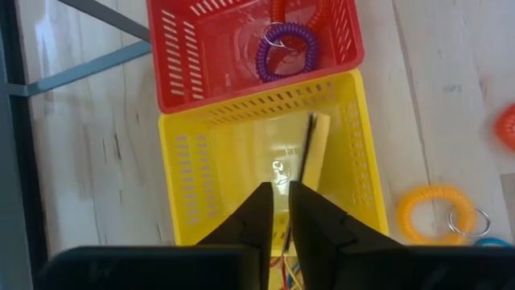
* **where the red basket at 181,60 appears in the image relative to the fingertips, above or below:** above
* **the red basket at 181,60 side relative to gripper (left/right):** left
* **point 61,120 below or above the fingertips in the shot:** above
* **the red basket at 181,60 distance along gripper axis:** 0.15 meters
